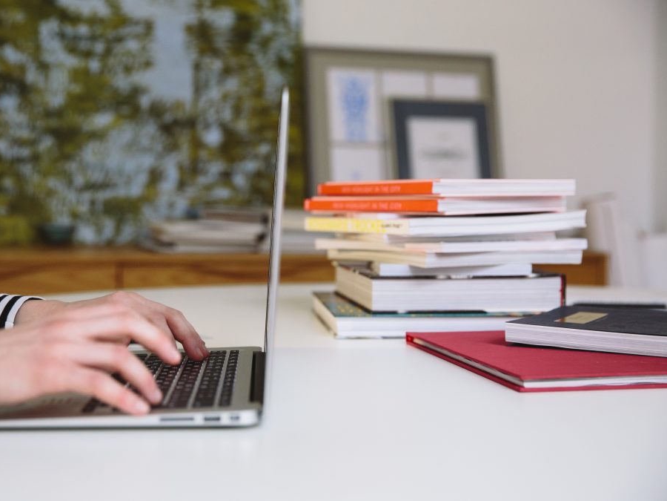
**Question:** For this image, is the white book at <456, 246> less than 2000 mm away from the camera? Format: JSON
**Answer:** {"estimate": true}

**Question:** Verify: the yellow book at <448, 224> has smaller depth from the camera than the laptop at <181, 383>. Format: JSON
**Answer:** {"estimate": false}

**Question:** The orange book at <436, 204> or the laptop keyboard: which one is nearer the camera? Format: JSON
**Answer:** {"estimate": "laptop keyboard"}

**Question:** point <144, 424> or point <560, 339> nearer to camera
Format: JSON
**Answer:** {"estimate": "point <144, 424>"}

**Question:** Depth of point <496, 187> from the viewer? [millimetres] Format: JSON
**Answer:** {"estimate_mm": 910}

